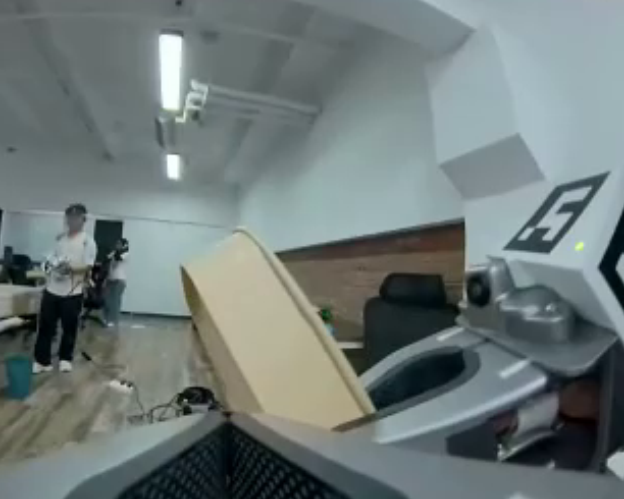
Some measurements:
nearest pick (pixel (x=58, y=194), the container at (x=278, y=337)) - the container at (x=278, y=337)
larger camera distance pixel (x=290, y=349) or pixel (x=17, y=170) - pixel (x=17, y=170)
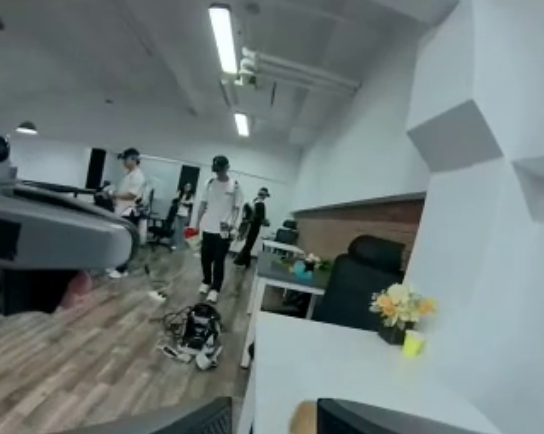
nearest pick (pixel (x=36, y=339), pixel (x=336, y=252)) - pixel (x=36, y=339)
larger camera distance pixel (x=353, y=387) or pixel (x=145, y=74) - pixel (x=145, y=74)
